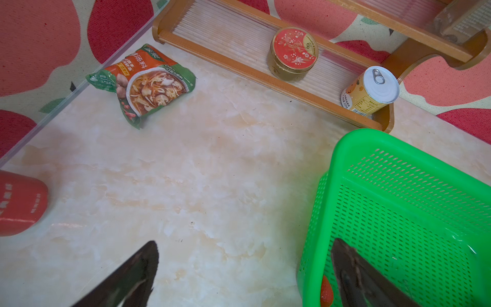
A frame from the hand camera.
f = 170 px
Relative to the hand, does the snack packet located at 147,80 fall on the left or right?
left
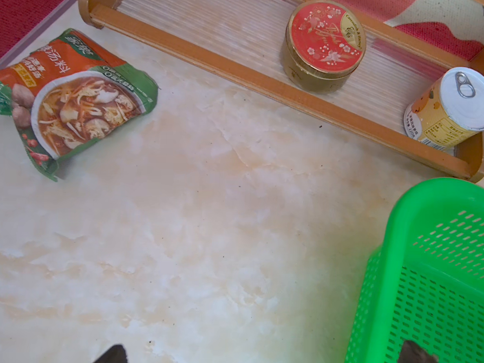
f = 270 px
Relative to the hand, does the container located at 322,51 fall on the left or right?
right
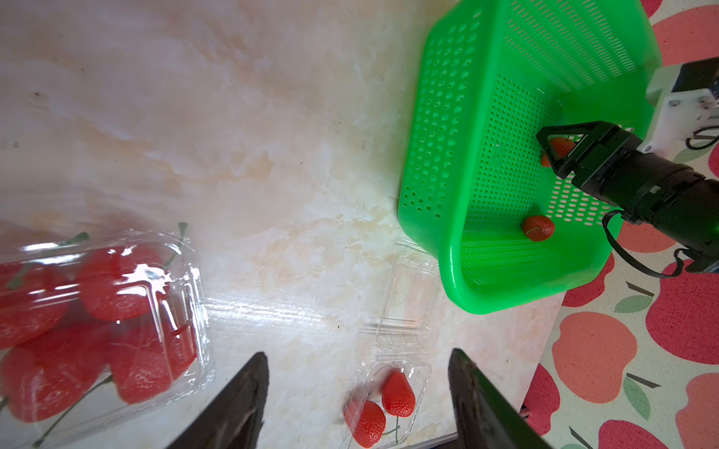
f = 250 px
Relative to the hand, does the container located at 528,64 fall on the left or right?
right
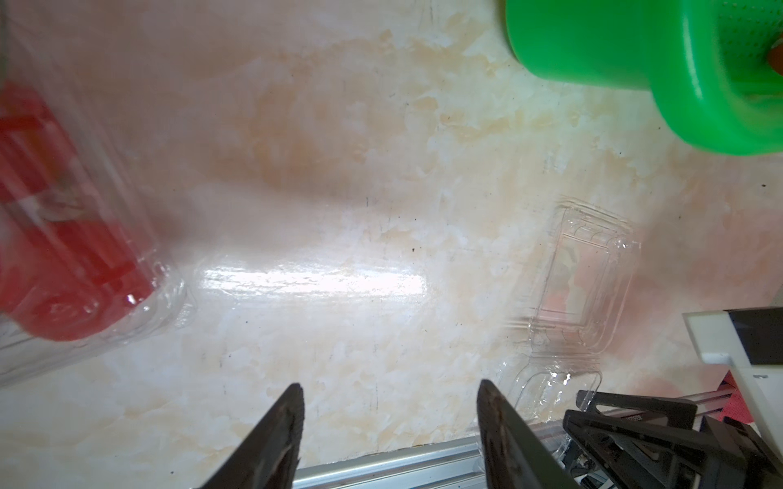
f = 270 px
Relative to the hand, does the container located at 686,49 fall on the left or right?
right
